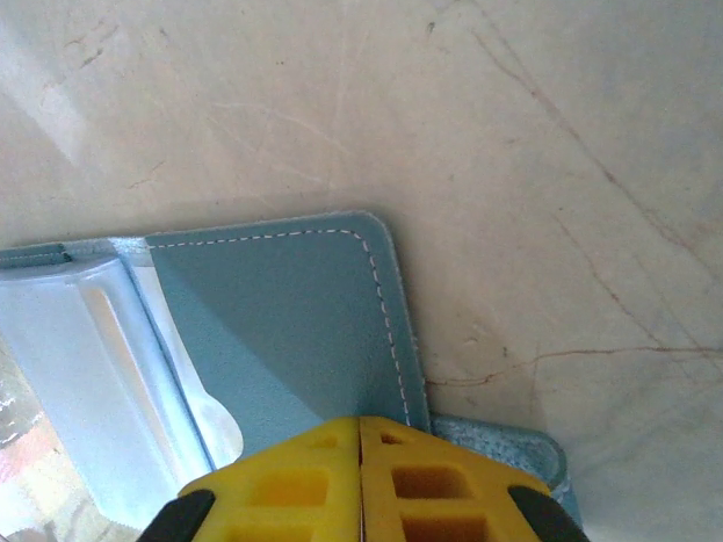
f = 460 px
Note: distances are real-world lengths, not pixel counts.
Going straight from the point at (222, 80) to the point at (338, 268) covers 40mm.
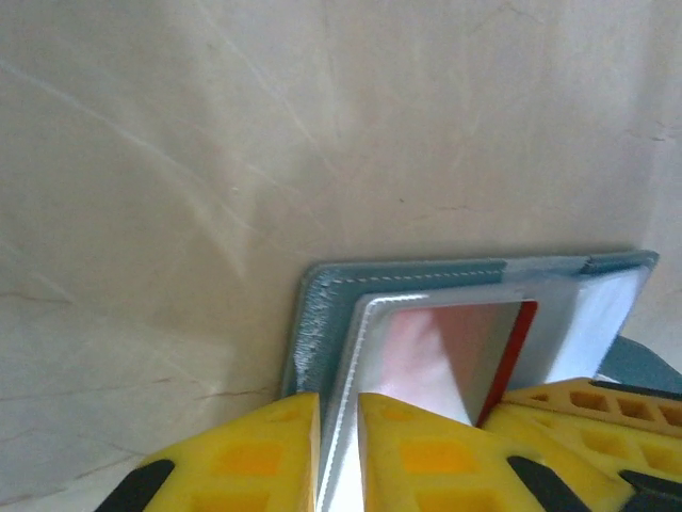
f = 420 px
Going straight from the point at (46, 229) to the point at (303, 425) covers 51mm.
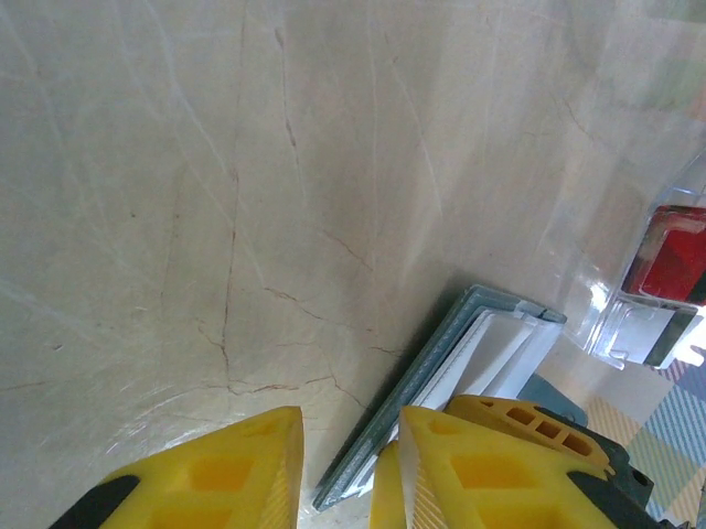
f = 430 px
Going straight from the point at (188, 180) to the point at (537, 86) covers 101mm.
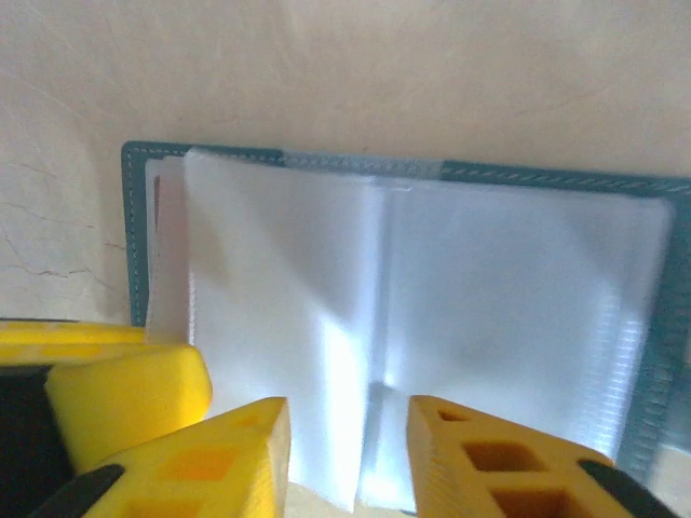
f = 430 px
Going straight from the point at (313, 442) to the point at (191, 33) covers 127mm.
